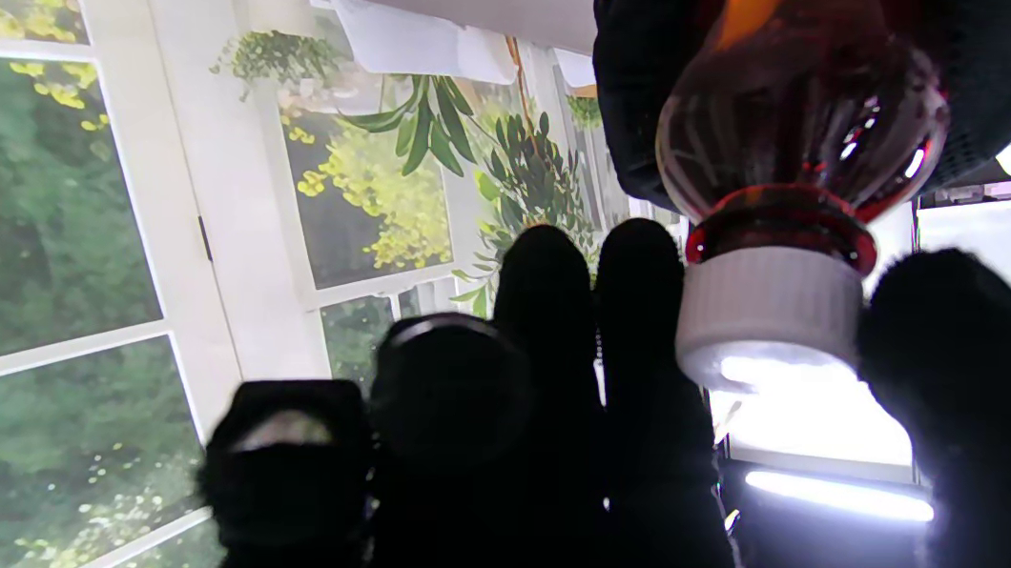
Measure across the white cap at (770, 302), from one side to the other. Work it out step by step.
True size ≈ 2.2 cm
Edges: (763, 384), (775, 247)
Apparent size = √((775 − 763)² + (384 − 247)²) = 138 px
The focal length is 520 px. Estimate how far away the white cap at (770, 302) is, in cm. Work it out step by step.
Depth = focal length × true size / apparent size = 520 × 2.2 / 138 = 8.3 cm
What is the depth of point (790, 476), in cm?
319.9
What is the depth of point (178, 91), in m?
0.422
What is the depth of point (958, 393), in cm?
6.1
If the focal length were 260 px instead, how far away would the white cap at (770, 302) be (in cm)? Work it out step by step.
Depth = focal length × true size / apparent size = 260 × 2.2 / 138 = 4.1 cm
